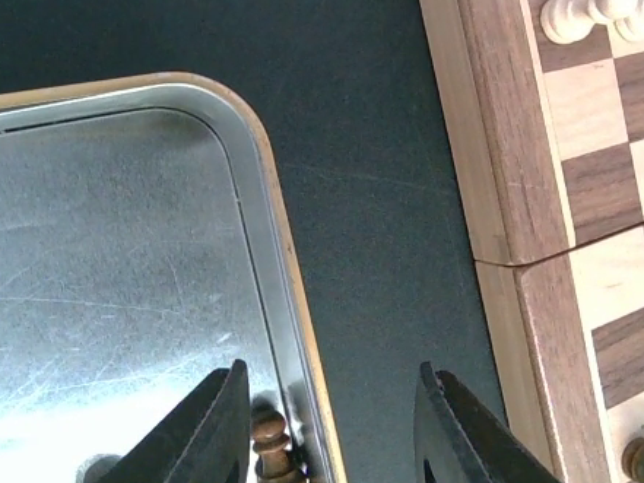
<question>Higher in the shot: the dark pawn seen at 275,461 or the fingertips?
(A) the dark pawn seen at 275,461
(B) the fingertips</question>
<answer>(B)</answer>
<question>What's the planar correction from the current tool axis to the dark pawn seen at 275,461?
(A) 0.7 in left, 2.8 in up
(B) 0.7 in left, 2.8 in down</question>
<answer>(B)</answer>
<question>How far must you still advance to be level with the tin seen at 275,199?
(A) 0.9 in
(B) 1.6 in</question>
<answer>(B)</answer>
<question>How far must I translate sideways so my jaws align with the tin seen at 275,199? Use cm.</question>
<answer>1.3 cm left</answer>
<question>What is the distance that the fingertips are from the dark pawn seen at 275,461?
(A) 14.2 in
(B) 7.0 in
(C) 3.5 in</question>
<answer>(C)</answer>
